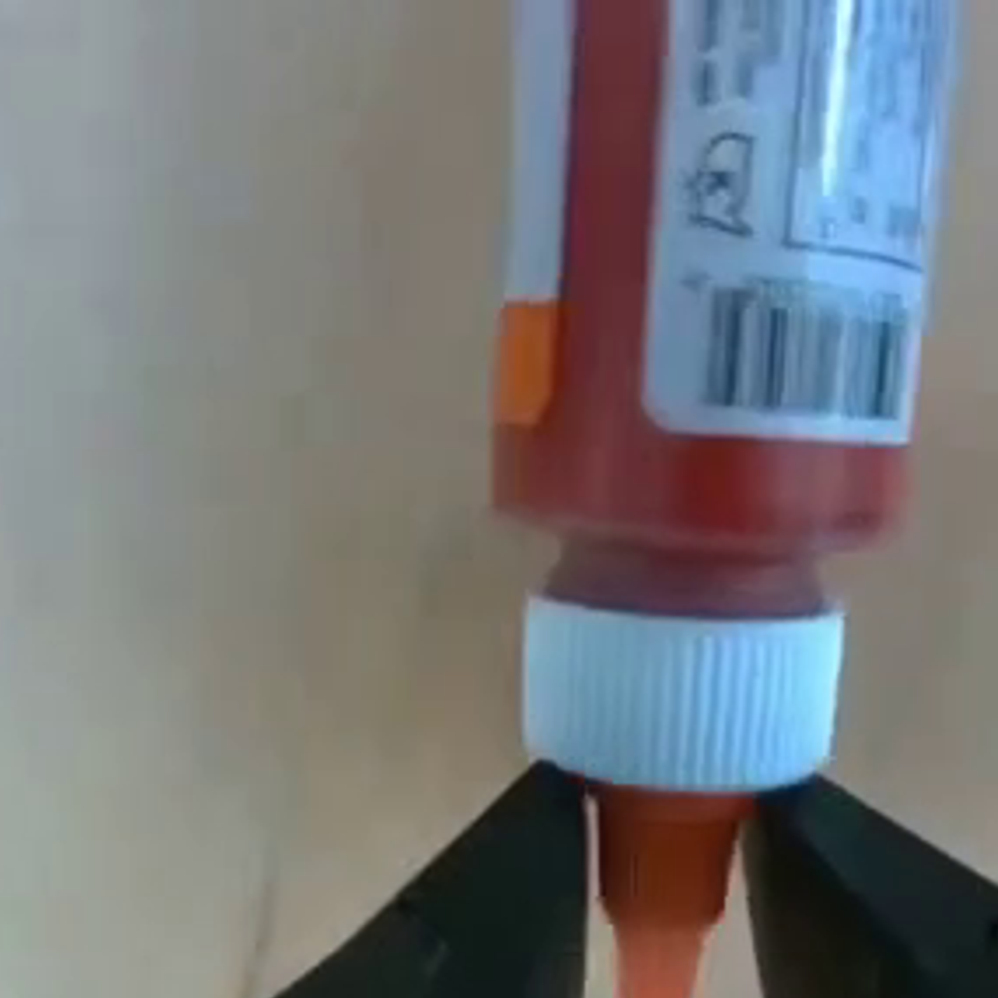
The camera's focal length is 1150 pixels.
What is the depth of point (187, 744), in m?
0.128
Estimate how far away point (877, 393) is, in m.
0.088
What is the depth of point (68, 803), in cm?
13.1
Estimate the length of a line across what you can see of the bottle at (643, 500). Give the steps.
Actual size ≈ 3.2 cm
Edge pixels: (496, 492), (895, 514)
Apparent size = √((895 - 496)² + (514 - 492)²) = 400 px
